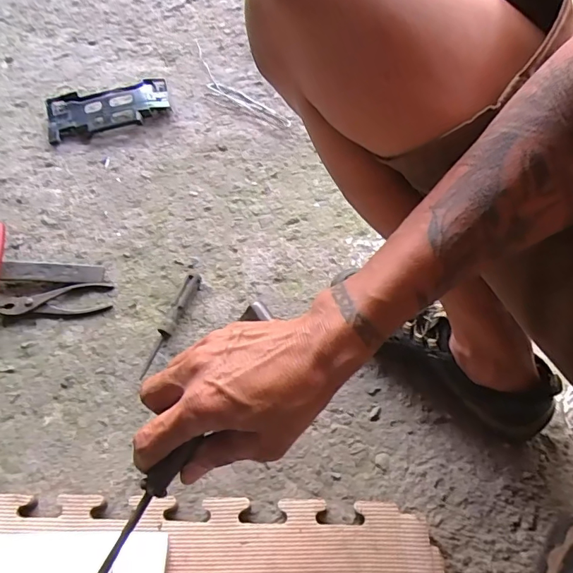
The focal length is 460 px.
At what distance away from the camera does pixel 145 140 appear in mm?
759

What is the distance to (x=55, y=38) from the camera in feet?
2.96

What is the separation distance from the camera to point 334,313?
277 mm

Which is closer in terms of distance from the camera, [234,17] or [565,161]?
[565,161]

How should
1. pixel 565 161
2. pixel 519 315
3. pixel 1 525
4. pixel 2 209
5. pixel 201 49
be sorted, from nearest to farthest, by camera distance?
pixel 565 161
pixel 519 315
pixel 1 525
pixel 2 209
pixel 201 49

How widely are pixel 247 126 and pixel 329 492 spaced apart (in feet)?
1.84

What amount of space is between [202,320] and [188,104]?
41.0 centimetres

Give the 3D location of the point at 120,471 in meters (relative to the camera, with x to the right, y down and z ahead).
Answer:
(-0.189, 0.210, 0.523)

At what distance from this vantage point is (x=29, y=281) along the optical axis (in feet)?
2.09

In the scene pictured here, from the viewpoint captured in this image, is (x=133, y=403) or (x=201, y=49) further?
(x=201, y=49)

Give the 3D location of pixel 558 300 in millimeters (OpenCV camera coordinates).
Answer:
(192, 10, 325)

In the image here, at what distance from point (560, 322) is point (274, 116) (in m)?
0.58

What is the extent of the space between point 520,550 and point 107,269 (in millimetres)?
596

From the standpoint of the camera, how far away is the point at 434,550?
1.473 feet

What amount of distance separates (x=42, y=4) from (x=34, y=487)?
0.95 meters

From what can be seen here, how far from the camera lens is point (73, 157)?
29.82 inches

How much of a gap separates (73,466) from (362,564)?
33.4cm

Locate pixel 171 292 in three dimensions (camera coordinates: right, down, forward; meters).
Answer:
(-0.158, 0.008, 0.635)

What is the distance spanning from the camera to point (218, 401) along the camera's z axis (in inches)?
10.53

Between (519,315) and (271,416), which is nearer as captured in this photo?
(271,416)

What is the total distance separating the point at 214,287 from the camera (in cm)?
63.1

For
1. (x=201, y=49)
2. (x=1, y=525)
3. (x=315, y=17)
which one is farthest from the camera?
(x=201, y=49)

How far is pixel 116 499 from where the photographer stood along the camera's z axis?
50.8 cm
